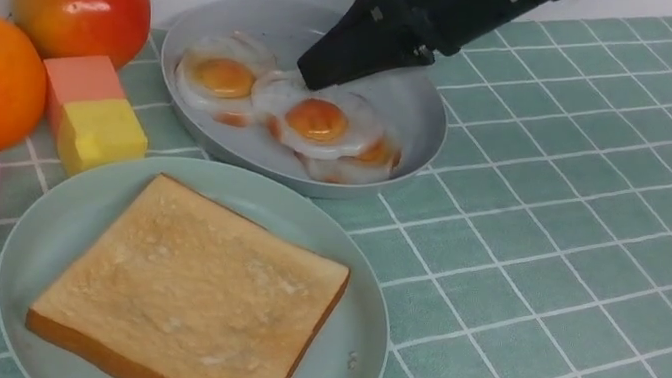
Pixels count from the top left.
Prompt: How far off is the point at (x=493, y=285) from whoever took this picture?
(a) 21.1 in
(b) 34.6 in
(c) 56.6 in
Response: a

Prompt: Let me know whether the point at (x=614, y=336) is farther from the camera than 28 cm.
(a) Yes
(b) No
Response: a

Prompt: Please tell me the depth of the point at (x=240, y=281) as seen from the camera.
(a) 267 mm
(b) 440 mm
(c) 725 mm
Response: b

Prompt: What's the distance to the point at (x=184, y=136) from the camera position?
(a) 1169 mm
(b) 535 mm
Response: b

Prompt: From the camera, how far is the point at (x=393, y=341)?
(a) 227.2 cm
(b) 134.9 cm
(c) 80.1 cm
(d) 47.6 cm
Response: d

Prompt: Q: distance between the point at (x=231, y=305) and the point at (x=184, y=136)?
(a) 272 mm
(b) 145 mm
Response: b

